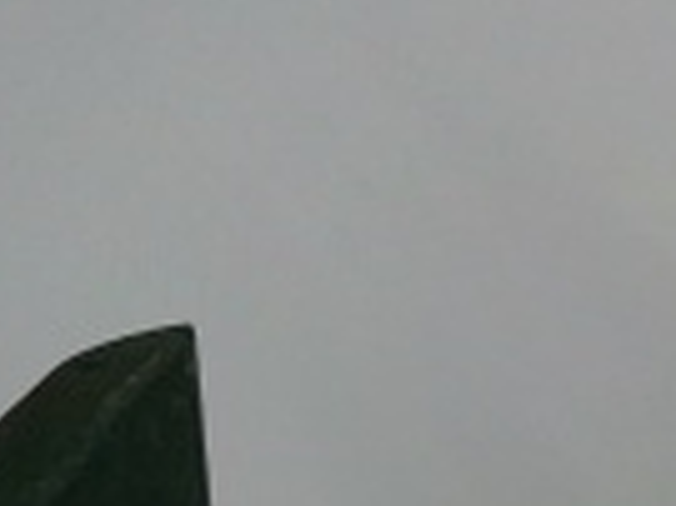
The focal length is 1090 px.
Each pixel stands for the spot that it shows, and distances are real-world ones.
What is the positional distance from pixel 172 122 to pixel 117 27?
0.041 metres

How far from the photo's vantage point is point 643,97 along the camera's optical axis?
1.234 ft

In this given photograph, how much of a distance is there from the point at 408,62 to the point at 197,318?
123 mm

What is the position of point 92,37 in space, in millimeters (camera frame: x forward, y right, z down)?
(353, -73, -65)

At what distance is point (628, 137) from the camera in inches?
14.34

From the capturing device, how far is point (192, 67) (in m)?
0.352

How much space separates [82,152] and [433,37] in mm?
125

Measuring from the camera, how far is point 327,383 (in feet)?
0.967

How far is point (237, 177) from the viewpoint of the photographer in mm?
330

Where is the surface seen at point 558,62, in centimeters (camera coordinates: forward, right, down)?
(38.1, 7.9, -6.7)

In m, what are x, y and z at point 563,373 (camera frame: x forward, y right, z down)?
(0.306, 0.065, 0.035)

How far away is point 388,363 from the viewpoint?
30.1 centimetres

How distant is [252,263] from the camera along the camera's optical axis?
31.3 cm

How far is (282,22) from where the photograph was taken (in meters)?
0.370

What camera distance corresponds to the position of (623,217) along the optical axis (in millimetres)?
343

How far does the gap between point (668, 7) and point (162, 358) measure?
0.362m
